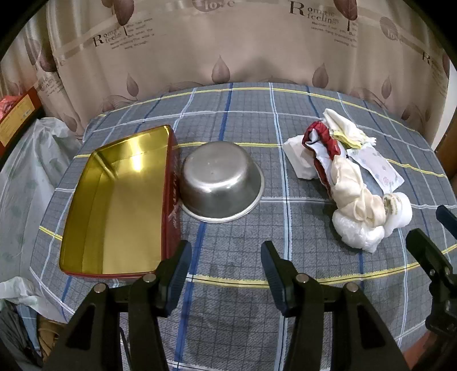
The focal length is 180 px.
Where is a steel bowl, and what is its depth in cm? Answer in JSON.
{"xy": [221, 182], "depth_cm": 20.2}
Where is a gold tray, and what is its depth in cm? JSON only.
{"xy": [122, 226], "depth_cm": 22.4}
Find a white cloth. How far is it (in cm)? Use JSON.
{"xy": [356, 202], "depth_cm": 15.4}
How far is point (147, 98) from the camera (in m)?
0.451
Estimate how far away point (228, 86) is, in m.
0.407
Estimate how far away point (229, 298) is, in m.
0.163
